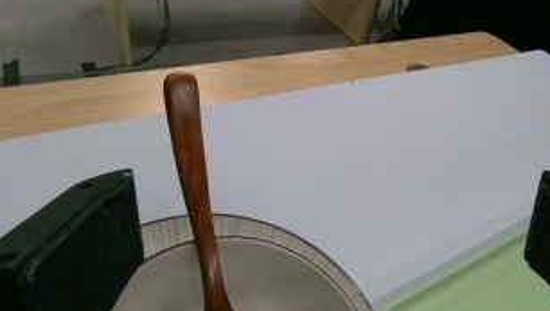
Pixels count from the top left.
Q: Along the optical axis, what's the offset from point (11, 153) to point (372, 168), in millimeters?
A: Seen from the camera, point (372, 168) lies further off than point (11, 153) by about 53 mm.
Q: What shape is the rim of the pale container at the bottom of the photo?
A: Round, curved
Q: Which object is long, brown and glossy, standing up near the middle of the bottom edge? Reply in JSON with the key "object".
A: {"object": "wooden spoon"}
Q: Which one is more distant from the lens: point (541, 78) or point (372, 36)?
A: Of point (541, 78) and point (372, 36), the one farther from the camera is point (372, 36).
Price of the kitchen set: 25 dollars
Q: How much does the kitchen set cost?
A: 25 dollars
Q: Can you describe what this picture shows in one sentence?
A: A brown wooden utensil rests in a pale round container in front of a table with a white covering, with black gripper jaws at both sides.
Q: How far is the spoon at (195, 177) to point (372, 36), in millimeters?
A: The estimated distance from point (372, 36) to the spoon at (195, 177) is 1962 mm.
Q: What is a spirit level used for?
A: It is used to check whether a surface is perfectly horizontal or vertical.
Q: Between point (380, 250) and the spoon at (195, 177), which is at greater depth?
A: When point (380, 250) and the spoon at (195, 177) are compared by camera distance, the farther is point (380, 250).
